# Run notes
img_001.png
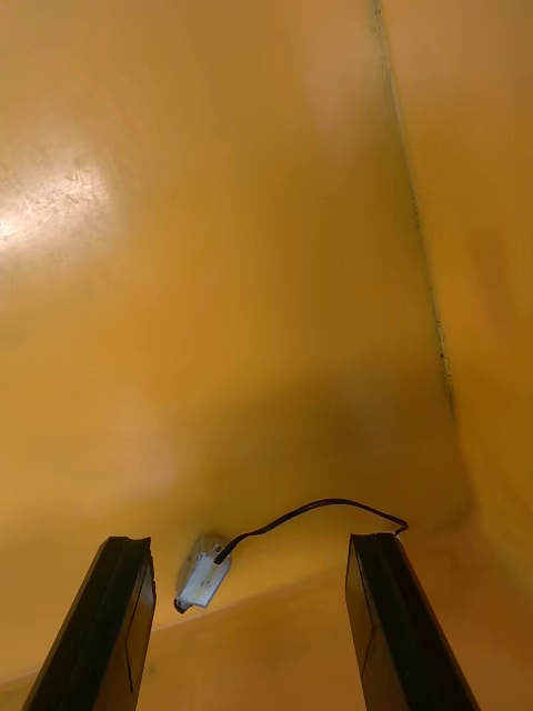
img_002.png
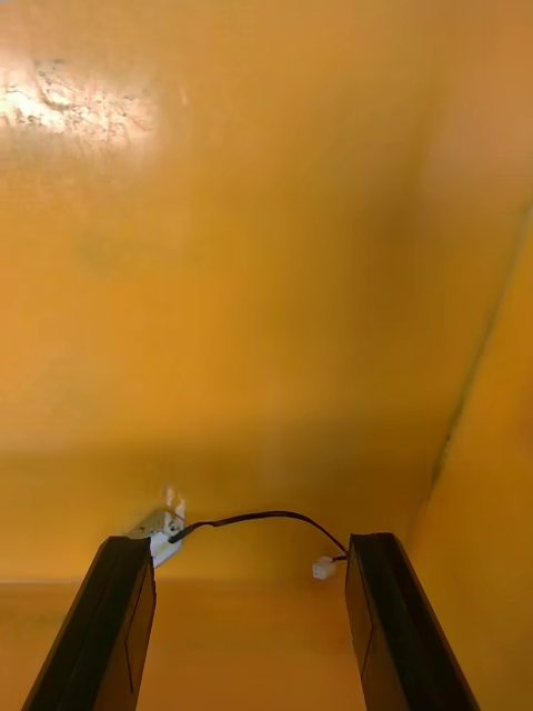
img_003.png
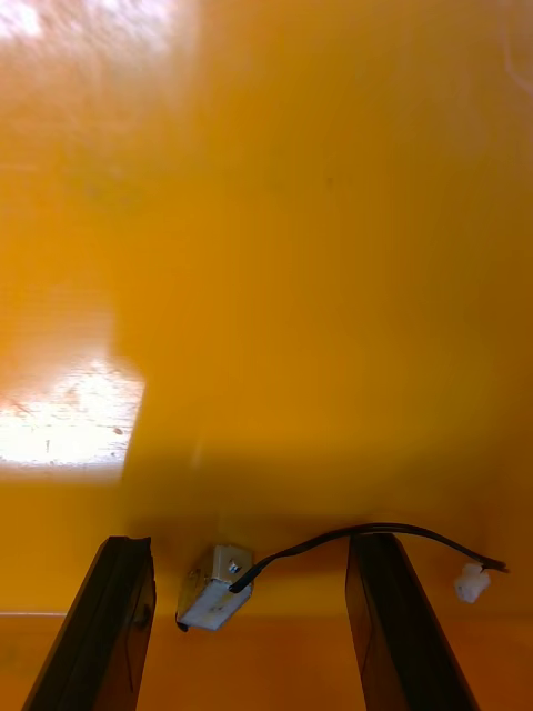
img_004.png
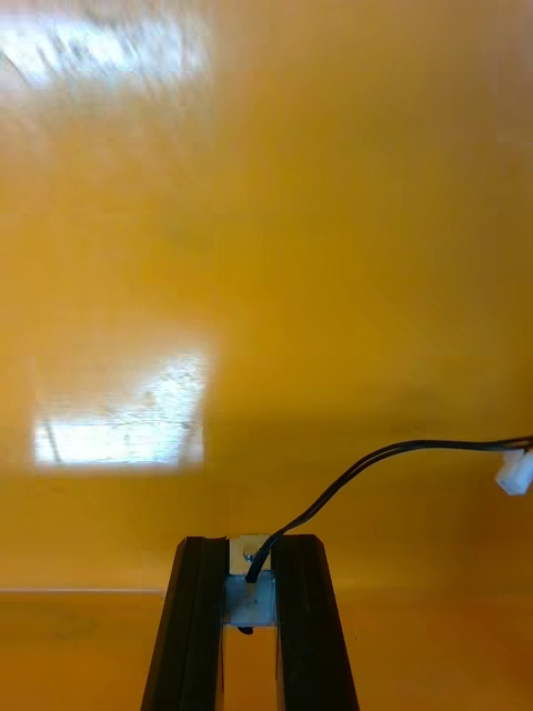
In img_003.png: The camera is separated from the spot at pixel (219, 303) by 7 centimetres.
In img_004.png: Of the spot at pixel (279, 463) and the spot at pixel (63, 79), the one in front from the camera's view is the spot at pixel (63, 79).
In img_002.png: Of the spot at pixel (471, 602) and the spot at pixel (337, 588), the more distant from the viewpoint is the spot at pixel (337, 588).
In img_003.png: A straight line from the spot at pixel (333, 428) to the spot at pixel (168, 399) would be 3 centimetres long.
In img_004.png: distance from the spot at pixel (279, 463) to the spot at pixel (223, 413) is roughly 2 centimetres
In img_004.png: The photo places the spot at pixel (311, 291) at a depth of 9 centimetres.
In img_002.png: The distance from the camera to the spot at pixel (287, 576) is 16 centimetres.
